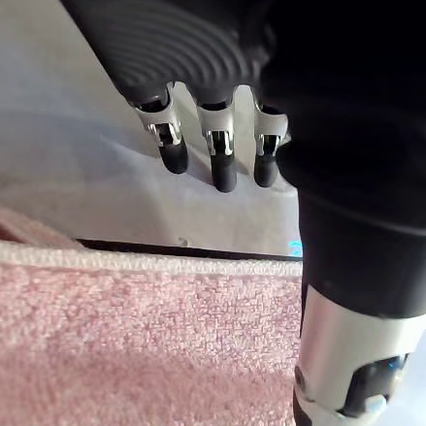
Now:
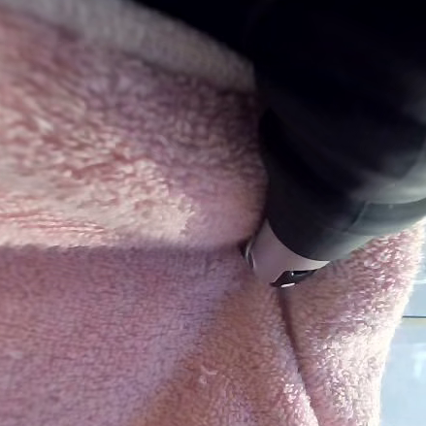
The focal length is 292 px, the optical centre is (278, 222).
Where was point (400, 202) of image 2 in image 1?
moved
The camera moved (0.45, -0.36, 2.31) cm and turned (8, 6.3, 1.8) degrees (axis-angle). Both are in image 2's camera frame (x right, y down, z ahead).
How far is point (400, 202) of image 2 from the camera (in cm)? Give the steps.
In image 1: it moved, so can't triangulate
Depth ≈ 7.4 cm
